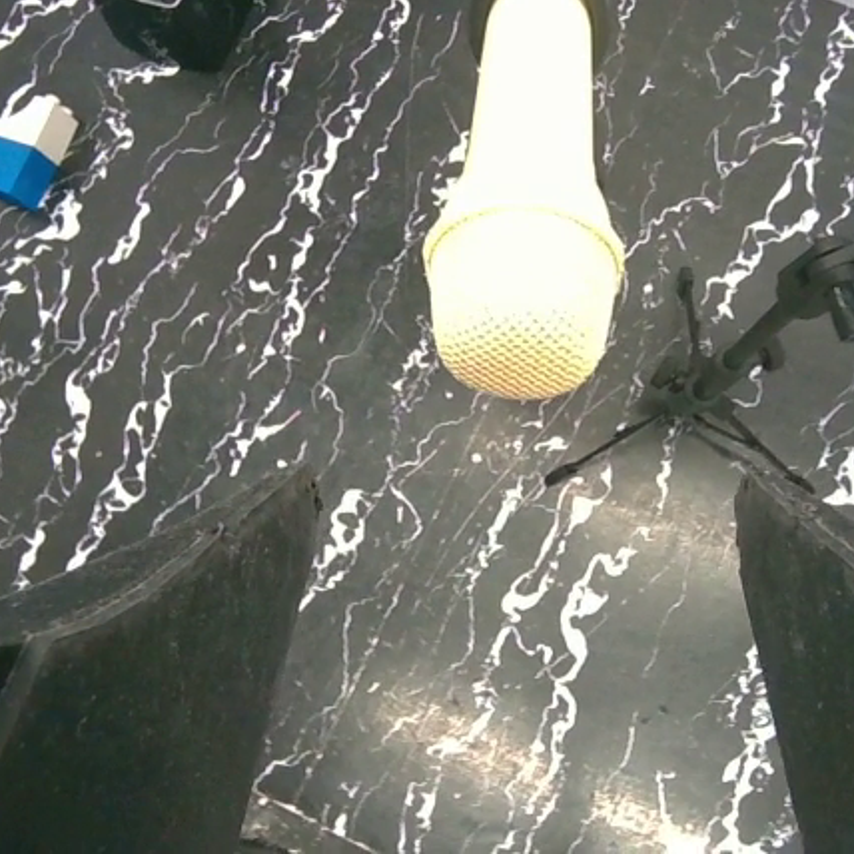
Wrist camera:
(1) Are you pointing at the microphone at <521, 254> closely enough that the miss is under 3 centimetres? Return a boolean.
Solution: True
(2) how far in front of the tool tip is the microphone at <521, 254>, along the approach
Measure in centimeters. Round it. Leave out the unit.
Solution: 5
